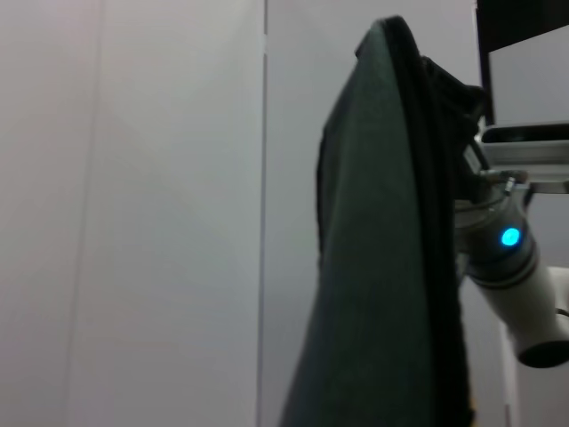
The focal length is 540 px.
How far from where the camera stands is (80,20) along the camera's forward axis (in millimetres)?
674

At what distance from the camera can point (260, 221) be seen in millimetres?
959

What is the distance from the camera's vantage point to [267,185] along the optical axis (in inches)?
38.92

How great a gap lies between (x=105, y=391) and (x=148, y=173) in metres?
0.287

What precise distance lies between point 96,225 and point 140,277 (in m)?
0.092

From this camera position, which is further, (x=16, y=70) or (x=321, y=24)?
(x=321, y=24)

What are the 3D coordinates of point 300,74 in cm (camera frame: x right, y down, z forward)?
(4.2, -26.8, 102.4)

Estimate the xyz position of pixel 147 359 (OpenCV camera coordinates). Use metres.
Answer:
(-0.168, 0.184, 0.694)

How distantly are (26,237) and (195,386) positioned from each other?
1.051ft

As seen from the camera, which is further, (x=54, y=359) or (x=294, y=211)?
(x=294, y=211)

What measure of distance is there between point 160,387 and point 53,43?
0.443 metres

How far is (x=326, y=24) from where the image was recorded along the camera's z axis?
1026 millimetres

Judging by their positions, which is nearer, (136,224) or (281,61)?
(136,224)

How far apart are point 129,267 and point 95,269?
0.052 metres

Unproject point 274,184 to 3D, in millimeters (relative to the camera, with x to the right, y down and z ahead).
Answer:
(-8, -57, 985)

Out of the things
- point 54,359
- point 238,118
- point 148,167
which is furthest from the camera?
point 238,118

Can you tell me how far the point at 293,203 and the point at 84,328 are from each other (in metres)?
0.447

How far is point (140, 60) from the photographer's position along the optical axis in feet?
2.493

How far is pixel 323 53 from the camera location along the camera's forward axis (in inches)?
39.97

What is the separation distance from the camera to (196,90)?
2.823 ft

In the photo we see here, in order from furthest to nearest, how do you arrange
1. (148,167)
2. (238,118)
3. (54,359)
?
1. (238,118)
2. (148,167)
3. (54,359)

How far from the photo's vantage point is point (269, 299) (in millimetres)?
928

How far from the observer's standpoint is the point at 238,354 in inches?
33.68
